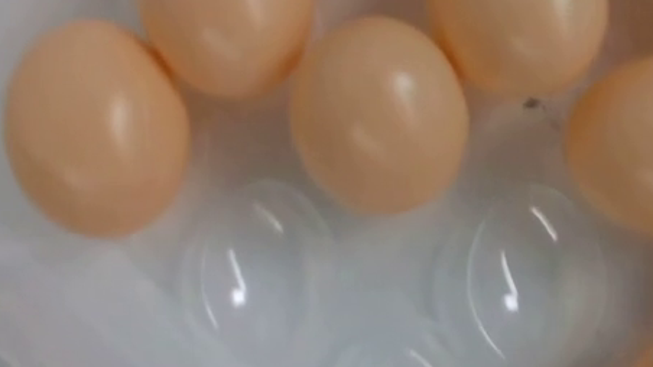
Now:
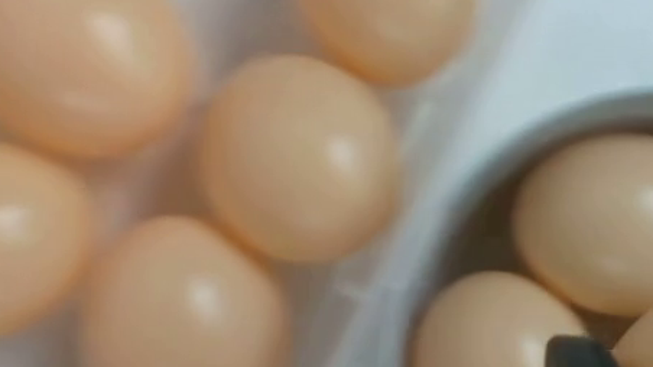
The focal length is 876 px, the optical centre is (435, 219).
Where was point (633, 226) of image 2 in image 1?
out of view
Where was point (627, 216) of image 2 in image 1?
out of view
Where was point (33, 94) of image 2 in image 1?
out of view
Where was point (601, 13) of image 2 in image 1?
out of view
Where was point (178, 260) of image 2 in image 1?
out of view
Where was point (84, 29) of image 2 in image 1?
out of view
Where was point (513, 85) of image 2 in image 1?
out of view
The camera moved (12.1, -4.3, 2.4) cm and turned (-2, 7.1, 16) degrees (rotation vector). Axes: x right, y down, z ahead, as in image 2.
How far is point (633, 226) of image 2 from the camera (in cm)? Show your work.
In image 1: out of view, so can't triangulate
Depth ≈ 19.6 cm
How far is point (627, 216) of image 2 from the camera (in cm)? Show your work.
In image 1: out of view, so can't triangulate
Depth ≈ 19.7 cm
